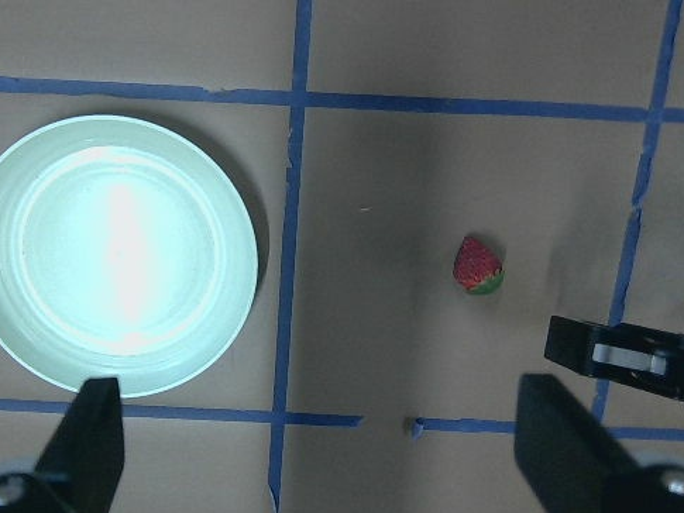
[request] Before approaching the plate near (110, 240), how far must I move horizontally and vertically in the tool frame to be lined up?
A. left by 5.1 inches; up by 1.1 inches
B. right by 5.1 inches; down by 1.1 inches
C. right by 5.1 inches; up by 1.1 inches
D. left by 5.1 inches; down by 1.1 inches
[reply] D. left by 5.1 inches; down by 1.1 inches
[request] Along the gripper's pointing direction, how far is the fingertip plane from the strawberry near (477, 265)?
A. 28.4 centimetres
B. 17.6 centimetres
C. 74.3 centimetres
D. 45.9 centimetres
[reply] A. 28.4 centimetres
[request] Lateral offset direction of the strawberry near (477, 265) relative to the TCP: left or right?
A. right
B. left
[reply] A. right
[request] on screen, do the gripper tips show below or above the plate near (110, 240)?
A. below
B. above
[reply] A. below
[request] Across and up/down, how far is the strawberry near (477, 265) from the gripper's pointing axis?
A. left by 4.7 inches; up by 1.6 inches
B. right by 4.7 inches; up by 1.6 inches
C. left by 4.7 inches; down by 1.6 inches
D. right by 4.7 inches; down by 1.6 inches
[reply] D. right by 4.7 inches; down by 1.6 inches
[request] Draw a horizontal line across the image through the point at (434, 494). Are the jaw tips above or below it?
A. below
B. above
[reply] B. above
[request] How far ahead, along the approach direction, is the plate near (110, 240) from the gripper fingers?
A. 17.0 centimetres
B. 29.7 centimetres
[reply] B. 29.7 centimetres
